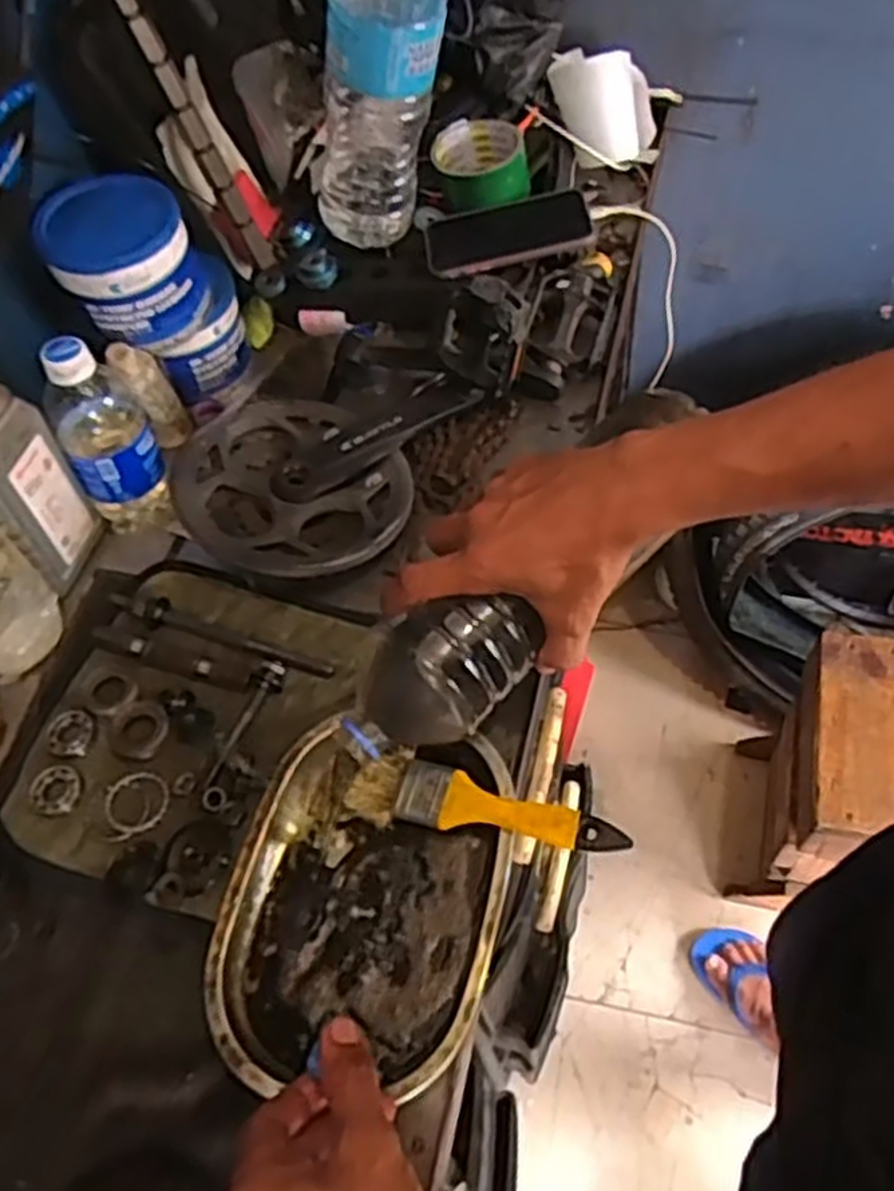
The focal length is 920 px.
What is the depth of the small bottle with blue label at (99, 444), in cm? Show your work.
Edges: (60, 336), (149, 528)
Actual span across the line of sight ≈ 15.9 cm
Span in the image = √((149 - 60)² + (528 - 336)²) = 212 px
Depth = focal length · actual span / span in the image = 920 · 15.9 / 212 = 69.0 cm
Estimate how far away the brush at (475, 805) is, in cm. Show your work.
Edges: (340, 802), (632, 841)
Actual span across the line of sight ≈ 17.9 cm
Span in the image = √((632 - 340)² + (841 - 802)²) = 295 px
Depth = focal length · actual span / span in the image = 920 · 17.9 / 295 = 55.8 cm
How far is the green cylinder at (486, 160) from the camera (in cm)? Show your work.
Edges: (432, 164), (528, 164)
Actual span across the line of sight ≈ 9.3 cm
Span in the image = 528 - 432 = 96 px
Depth = focal length · actual span / span in the image = 920 · 9.3 / 96 = 89.1 cm
